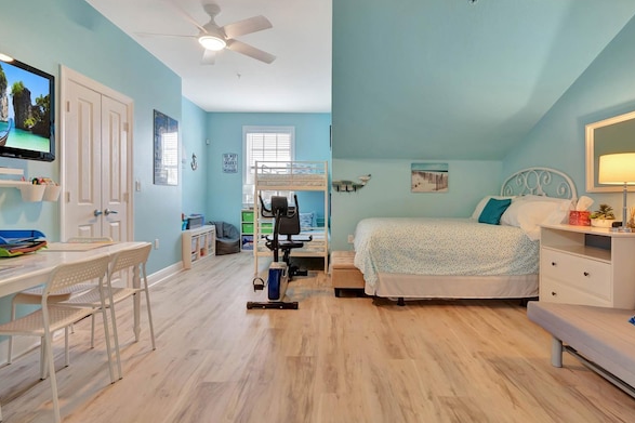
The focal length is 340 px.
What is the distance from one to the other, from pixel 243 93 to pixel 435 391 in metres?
4.82

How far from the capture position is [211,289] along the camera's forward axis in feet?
12.3

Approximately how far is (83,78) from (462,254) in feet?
12.0

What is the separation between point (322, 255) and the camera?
4585 millimetres

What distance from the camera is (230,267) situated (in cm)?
490

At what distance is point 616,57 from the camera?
9.03 feet

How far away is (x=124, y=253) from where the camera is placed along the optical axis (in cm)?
205

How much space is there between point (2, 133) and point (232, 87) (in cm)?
326

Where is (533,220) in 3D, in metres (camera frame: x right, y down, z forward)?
(2.06, 0.08, 3.16)

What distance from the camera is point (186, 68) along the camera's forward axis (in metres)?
4.35

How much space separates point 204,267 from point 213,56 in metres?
2.87

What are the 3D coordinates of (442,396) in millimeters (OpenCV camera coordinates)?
(647, 951, 1725)

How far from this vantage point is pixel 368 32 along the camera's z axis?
118 inches

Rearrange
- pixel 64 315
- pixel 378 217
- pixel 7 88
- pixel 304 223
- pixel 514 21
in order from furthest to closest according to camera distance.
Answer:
1. pixel 304 223
2. pixel 378 217
3. pixel 514 21
4. pixel 7 88
5. pixel 64 315

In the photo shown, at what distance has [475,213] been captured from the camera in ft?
14.3

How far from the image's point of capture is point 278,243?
3957mm

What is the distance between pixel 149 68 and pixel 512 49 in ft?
12.4

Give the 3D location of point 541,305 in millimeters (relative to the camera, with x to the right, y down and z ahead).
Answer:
(1387, 582, 2058)

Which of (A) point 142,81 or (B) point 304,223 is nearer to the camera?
(A) point 142,81

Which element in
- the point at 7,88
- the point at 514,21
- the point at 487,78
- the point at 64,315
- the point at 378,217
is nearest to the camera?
the point at 64,315

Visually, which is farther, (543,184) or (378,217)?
(378,217)

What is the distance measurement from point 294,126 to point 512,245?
451 cm
